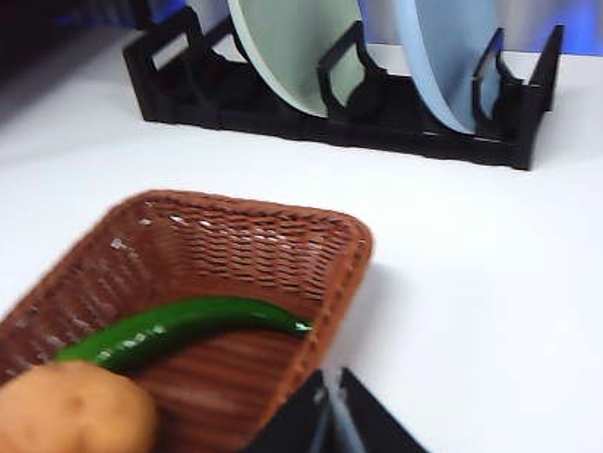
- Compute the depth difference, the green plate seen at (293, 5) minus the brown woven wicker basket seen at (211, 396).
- 25.7 cm
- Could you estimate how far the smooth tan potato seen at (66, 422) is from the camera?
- 32.5 cm
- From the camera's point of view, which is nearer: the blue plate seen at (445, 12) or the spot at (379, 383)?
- the spot at (379, 383)
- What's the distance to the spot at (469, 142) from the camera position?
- 58.3 cm
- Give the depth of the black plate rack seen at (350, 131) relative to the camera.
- 63.1 cm
